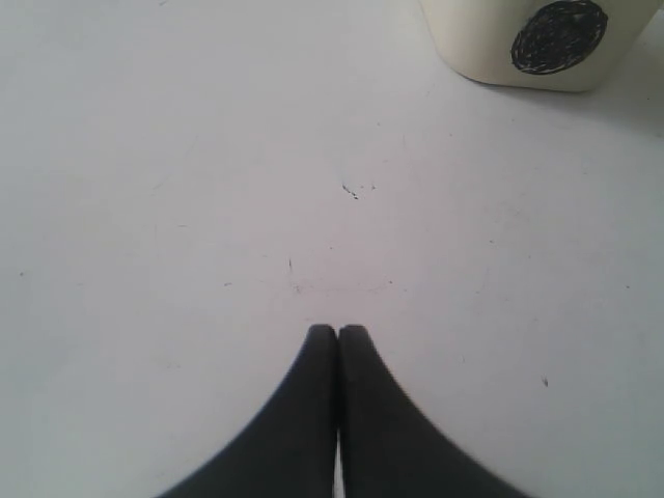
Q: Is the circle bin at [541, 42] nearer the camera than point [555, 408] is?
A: Nope.
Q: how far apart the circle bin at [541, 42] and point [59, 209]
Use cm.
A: 38.5 cm.
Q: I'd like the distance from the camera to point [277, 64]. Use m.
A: 0.434 m.
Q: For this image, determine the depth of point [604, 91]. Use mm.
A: 481 mm.
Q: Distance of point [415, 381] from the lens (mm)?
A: 261 mm.
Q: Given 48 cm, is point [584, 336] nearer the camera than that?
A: Yep.
